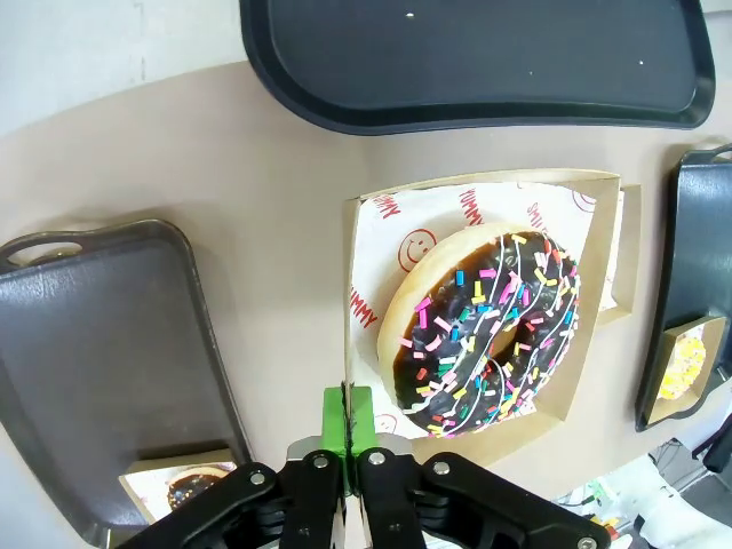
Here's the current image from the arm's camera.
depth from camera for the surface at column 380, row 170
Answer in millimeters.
~322mm
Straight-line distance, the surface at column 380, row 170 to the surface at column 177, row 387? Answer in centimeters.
~26.0cm
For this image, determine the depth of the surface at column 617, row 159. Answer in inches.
~14.0in
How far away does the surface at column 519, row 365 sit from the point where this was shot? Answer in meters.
~0.161m
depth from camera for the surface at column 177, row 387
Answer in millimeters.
~347mm
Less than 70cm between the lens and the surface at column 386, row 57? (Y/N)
Y
